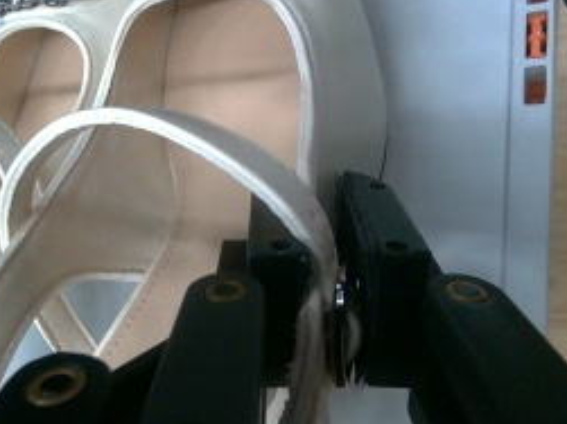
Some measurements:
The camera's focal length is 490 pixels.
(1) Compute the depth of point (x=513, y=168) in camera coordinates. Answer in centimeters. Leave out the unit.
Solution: 12.4
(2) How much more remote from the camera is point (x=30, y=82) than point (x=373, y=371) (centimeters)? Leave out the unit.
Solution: 11.3
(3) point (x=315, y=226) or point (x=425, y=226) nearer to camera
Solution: point (x=315, y=226)
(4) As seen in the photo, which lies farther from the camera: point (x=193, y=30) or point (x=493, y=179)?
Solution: point (x=193, y=30)
